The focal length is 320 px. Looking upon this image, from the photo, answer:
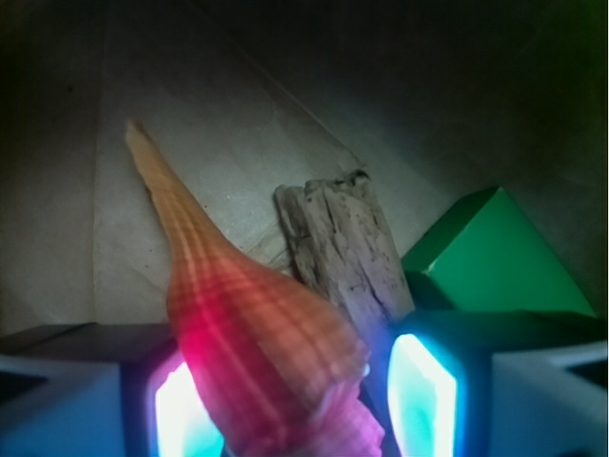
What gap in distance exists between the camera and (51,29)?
0.07m

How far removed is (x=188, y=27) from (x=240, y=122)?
28 mm

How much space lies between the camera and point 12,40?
70 millimetres

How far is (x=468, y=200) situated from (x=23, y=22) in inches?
4.90

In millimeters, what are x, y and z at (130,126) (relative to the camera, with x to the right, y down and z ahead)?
(-38, -26, 74)

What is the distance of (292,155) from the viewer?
0.08m

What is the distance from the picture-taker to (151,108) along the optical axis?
7.5 centimetres

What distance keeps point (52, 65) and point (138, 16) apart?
0.03 m

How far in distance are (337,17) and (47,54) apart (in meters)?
0.07

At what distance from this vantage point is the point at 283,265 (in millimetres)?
70

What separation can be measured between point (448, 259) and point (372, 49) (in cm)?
5.6

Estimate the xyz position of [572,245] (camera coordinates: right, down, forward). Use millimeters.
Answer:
(83, 3, 85)

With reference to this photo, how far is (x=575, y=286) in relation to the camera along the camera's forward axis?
0.246 ft

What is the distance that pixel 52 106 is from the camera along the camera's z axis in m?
0.07

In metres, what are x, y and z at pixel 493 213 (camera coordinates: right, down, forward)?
(0.049, -0.005, 0.073)

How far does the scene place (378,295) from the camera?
6.5 cm

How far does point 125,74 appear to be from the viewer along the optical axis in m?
0.07
